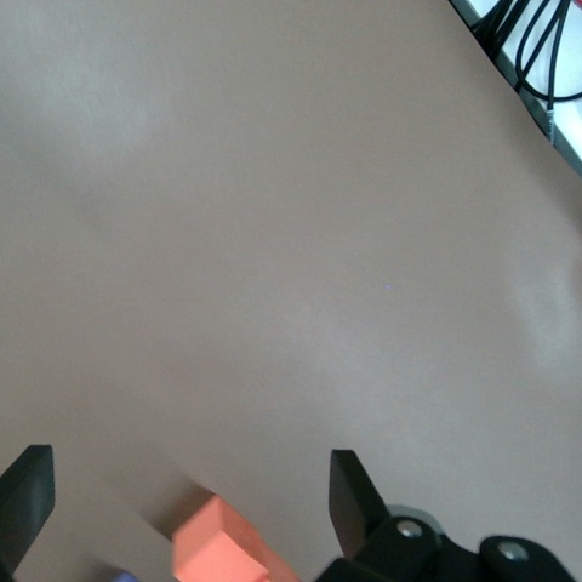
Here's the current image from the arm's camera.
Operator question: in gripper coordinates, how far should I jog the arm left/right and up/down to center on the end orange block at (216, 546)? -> right 5 millimeters, down 182 millimeters
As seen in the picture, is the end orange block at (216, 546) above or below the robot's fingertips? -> below
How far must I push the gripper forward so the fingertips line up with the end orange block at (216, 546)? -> 237 millimeters
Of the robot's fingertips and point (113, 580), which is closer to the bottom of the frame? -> point (113, 580)
